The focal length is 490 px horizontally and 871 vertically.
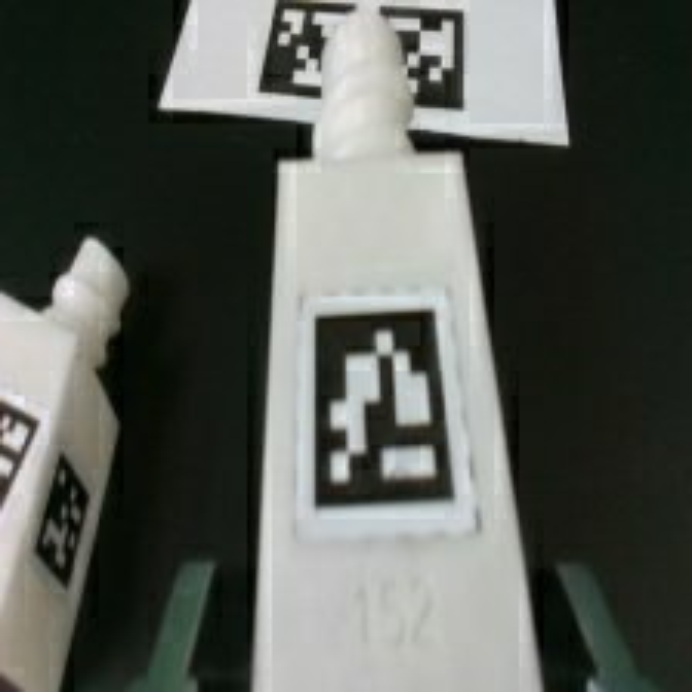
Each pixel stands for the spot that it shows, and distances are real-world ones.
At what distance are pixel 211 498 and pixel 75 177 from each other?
0.423ft

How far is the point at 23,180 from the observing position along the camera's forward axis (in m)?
0.241

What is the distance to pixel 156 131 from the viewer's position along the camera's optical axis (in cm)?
25.0

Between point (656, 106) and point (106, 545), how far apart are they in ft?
0.889

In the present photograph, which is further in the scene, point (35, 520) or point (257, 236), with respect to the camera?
point (257, 236)

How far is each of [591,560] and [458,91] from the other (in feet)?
0.475

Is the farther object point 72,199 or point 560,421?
point 72,199

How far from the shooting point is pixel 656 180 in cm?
22.6

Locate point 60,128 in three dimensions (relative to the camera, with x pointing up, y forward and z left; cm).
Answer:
(6.2, 25.3, 15.0)

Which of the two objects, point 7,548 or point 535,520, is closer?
point 7,548

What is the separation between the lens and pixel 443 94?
0.252 m

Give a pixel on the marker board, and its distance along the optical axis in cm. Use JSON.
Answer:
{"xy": [508, 75], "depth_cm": 25.5}

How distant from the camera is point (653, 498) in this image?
176 millimetres

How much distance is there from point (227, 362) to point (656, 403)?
16.9 cm

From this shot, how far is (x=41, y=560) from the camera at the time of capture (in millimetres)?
152

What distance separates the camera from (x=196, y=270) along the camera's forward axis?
0.218 metres

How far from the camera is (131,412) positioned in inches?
7.69

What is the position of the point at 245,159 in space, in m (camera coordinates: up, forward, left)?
(0.050, 0.241, 0.052)
